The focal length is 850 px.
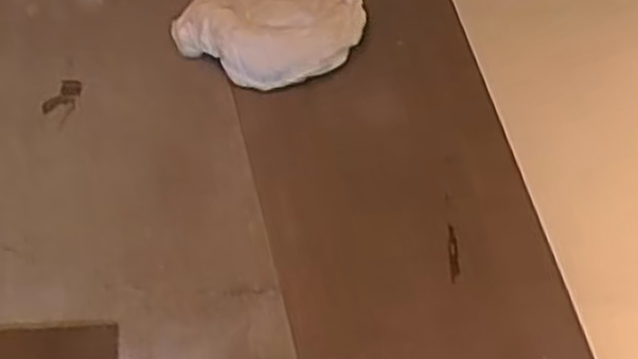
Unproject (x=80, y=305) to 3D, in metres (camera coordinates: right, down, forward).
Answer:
(-0.176, 0.093, 0.621)

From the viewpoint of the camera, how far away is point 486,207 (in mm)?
720

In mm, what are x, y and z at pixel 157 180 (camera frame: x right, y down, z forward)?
(-136, 1, 709)

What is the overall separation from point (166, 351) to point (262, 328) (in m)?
0.071

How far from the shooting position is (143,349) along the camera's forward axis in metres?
0.605

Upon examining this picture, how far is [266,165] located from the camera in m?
0.738

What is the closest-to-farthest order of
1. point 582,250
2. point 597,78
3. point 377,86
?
1. point 377,86
2. point 582,250
3. point 597,78

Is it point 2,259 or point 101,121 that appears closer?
point 2,259

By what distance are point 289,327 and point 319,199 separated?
0.125 m

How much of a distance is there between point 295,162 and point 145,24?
0.231 metres

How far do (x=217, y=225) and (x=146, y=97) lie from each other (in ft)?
0.502

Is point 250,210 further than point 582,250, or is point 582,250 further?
point 582,250

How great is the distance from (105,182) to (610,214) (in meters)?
0.781

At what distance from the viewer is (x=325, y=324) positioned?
638 mm

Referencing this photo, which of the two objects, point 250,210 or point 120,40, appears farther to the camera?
point 120,40

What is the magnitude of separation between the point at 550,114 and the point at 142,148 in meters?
0.865

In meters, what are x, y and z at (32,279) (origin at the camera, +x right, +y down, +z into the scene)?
(-0.214, 0.075, 0.627)

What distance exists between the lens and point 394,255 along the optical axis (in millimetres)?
686

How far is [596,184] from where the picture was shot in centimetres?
125.1

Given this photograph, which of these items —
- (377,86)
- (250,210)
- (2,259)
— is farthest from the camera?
(377,86)

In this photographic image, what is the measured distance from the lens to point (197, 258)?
26.04 inches

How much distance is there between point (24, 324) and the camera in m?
0.602

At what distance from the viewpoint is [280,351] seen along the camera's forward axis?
61.6 cm
